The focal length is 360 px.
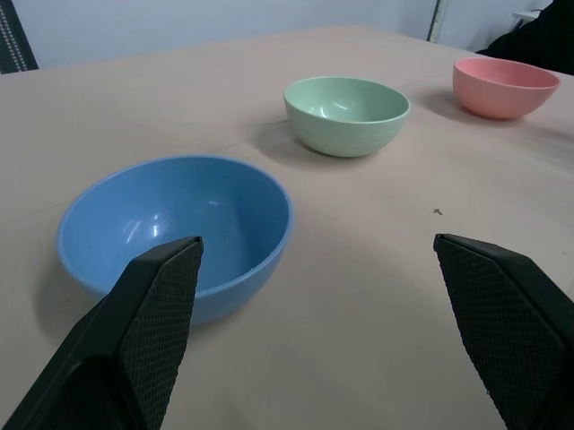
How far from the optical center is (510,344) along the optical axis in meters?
0.069

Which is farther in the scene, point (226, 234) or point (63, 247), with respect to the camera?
point (226, 234)

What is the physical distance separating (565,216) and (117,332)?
379 millimetres

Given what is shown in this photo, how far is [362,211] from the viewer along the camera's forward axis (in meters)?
0.306

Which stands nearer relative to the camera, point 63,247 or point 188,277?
point 188,277

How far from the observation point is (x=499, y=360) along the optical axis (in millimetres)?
73

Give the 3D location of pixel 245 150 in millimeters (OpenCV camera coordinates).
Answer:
(-45, -70, 380)

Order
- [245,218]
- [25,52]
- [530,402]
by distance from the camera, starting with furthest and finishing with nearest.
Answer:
[25,52] > [245,218] > [530,402]

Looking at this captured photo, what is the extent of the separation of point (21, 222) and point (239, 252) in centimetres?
18.4

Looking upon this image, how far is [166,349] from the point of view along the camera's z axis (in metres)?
0.073

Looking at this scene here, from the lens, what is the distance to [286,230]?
0.655ft

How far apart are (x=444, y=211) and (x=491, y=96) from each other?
226 millimetres

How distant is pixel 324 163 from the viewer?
0.363m

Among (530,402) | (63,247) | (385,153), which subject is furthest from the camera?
(385,153)

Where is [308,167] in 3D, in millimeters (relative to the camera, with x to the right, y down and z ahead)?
(22, -49, 356)

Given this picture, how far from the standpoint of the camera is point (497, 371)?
0.073 meters

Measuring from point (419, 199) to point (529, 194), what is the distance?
0.380ft

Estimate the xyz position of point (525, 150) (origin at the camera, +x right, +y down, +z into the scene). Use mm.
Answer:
(279, -77, 409)

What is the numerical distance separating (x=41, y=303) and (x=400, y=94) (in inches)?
14.33

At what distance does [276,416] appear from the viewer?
0.571 feet

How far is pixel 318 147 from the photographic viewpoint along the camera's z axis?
357 millimetres

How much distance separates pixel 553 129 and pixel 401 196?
29.3cm

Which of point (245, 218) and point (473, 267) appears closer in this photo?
point (473, 267)
